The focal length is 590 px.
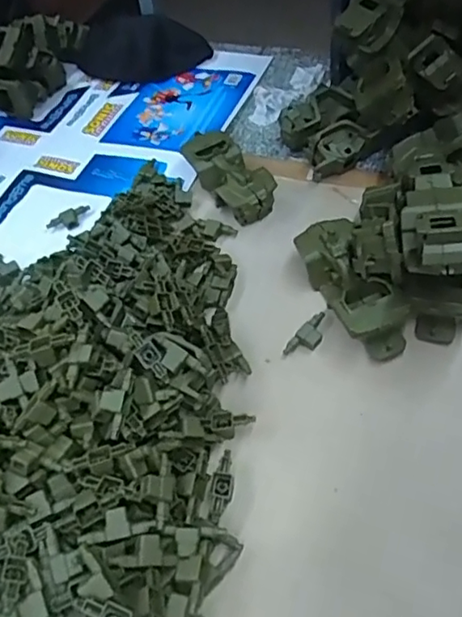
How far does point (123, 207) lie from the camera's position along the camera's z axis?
784 mm

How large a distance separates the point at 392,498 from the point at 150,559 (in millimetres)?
236

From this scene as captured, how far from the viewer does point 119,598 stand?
50.7 centimetres

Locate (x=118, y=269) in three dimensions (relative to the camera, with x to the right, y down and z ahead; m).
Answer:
(-0.130, -0.046, 0.684)

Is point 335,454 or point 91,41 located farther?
point 91,41

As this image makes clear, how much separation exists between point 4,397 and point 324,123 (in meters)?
0.561

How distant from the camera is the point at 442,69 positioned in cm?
75.1

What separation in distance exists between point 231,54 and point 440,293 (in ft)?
1.956

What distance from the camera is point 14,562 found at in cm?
51.6

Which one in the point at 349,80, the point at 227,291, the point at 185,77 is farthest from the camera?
the point at 185,77

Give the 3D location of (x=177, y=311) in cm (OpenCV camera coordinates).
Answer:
(-5.9, 0.2, 66.2)

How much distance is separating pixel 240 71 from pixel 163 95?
14.1cm

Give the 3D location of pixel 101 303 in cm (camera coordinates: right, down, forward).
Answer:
(-13.6, -0.7, 62.8)

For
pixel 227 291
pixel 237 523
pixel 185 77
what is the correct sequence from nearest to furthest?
pixel 237 523 < pixel 227 291 < pixel 185 77

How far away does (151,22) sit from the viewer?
37.76 inches

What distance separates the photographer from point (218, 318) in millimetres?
685

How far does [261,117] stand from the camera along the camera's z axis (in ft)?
3.005

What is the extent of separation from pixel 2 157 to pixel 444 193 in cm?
67.8

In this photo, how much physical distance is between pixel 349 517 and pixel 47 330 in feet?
1.148

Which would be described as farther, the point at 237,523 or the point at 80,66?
the point at 80,66

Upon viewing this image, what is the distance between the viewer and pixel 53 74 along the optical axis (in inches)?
37.90

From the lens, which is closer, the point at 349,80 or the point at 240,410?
the point at 240,410

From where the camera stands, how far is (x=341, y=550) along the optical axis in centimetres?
59.3
